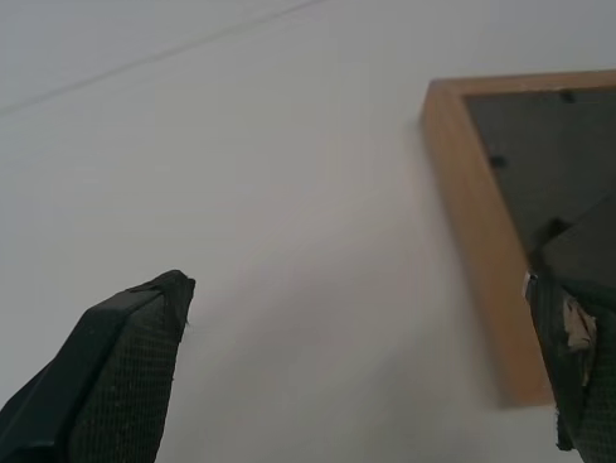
> Report the depth value at the spot at pixel (512, 211).
The spot at pixel (512, 211) sits about 0.16 m away.
> At what distance from the camera does the spot at pixel (134, 66) appear?
Maybe 0.22 m.
> Along the viewing direction, how far away is the spot at pixel (547, 110)?
0.18 m, roughly.
